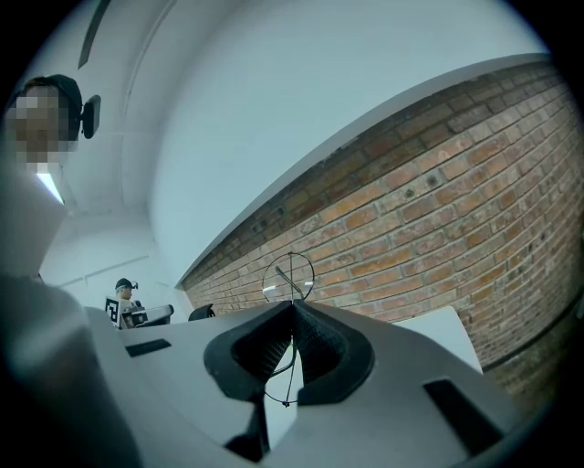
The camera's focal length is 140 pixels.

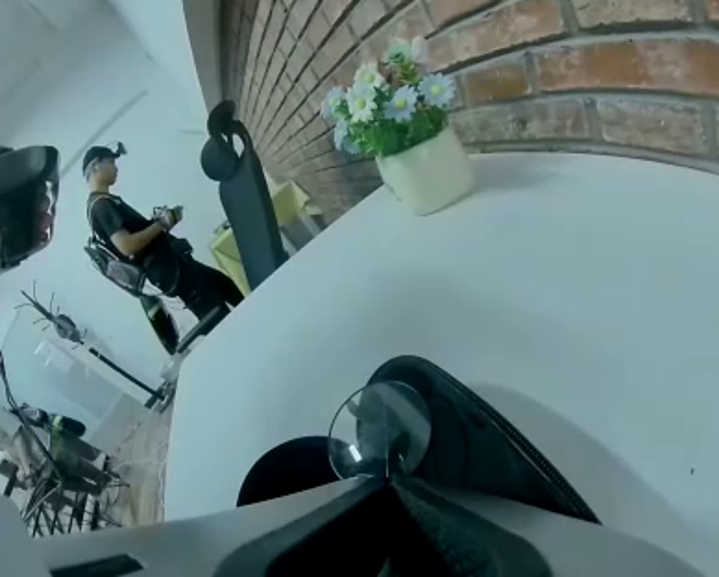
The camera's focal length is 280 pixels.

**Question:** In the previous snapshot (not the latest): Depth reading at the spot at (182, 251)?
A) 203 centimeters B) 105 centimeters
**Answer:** B)

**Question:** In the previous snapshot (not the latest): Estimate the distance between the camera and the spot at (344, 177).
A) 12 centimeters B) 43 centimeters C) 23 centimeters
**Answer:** B)

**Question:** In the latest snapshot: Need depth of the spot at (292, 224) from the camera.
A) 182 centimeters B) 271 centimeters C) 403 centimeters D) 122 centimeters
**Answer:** A)

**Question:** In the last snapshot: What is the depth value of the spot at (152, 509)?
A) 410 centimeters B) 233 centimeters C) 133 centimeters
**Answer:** C)

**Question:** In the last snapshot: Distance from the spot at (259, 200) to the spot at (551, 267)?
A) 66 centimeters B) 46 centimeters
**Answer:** A)

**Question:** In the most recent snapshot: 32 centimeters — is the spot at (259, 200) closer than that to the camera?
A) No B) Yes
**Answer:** A)

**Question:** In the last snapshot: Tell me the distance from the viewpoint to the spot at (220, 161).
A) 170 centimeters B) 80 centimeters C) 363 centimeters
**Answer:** B)

